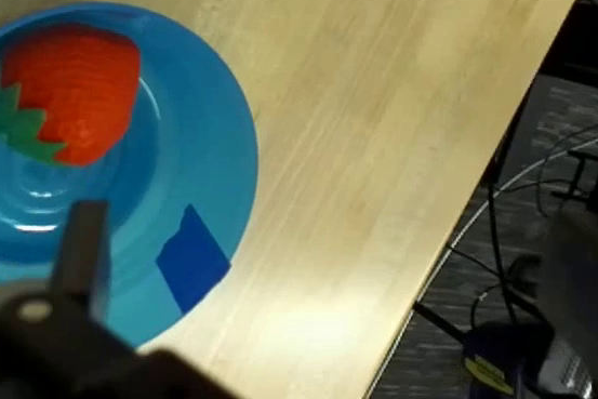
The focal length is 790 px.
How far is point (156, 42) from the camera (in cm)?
26.3
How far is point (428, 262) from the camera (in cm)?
39.5
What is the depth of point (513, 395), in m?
0.738
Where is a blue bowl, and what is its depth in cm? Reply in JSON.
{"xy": [195, 116], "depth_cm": 28.7}
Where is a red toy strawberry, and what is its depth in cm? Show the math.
Position in the image: (87, 84)
Edges: (46, 161), (82, 24)
Apparent size = √((82 − 46)² + (161 − 24)²) = 142 px
True size ≈ 4.5 cm
Distance = focal length × true size / apparent size = 790 × 4.5 / 142 = 25.0 cm
